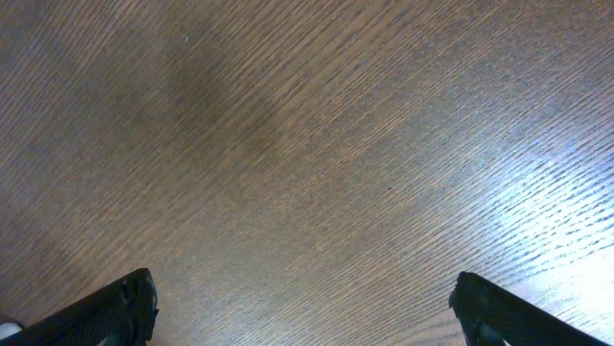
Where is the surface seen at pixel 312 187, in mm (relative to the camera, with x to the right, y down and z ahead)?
(5, 9, 185)

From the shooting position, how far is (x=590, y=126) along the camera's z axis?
0.532ft

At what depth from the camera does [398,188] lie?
0.592 ft

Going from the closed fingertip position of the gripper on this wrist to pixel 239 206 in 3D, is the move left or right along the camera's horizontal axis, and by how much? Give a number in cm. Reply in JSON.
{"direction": "left", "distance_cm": 4.0}

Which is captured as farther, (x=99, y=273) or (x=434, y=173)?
(x=99, y=273)

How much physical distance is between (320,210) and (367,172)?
0.036 m

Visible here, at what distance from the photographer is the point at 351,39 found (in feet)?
0.534

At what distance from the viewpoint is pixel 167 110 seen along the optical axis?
0.594ft

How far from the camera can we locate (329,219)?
0.619 feet

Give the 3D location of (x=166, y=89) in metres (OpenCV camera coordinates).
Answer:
(-0.079, -0.047, 0.178)

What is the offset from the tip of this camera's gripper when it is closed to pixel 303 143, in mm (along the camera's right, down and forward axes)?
(0, -51, 84)

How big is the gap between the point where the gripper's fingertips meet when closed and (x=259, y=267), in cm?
11.4

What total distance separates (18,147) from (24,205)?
0.040m

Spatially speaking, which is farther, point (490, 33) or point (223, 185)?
point (223, 185)

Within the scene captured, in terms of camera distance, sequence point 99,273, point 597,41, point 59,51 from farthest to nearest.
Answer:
1. point 99,273
2. point 59,51
3. point 597,41

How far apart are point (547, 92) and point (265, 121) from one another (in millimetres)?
150

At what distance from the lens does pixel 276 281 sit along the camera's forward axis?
20.3 cm

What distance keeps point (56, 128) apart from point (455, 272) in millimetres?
261

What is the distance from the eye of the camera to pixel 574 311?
7.41 inches

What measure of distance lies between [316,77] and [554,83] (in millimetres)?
123

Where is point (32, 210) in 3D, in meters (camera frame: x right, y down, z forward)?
(-0.183, 0.026, 0.207)

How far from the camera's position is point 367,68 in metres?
0.165

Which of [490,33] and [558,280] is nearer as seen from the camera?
[490,33]

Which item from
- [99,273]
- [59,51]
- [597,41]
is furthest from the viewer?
[99,273]

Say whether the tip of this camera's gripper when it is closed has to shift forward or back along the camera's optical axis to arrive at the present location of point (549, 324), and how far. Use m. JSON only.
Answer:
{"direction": "back", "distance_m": 0.032}

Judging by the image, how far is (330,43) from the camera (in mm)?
164
